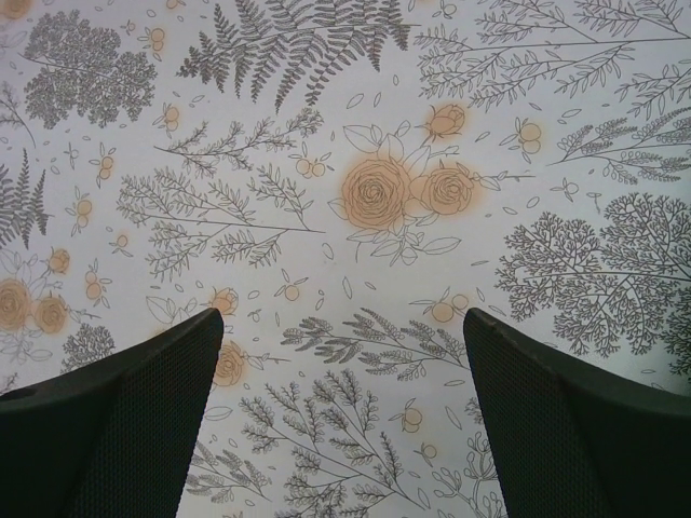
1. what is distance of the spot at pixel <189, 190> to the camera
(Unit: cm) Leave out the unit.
28.0
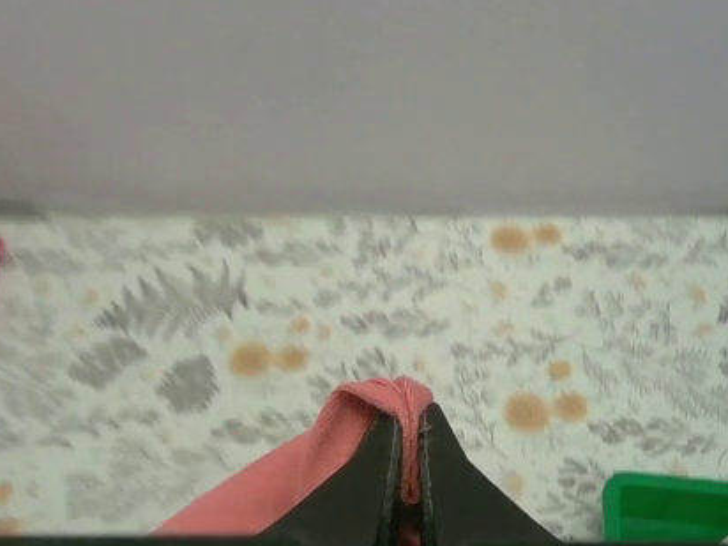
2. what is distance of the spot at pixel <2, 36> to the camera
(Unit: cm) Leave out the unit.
66.7
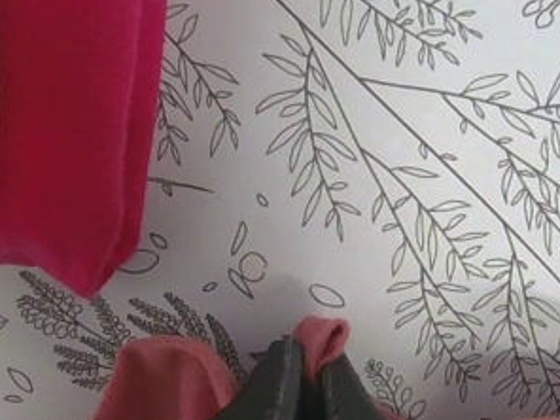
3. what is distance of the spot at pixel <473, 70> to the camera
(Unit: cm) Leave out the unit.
14.8
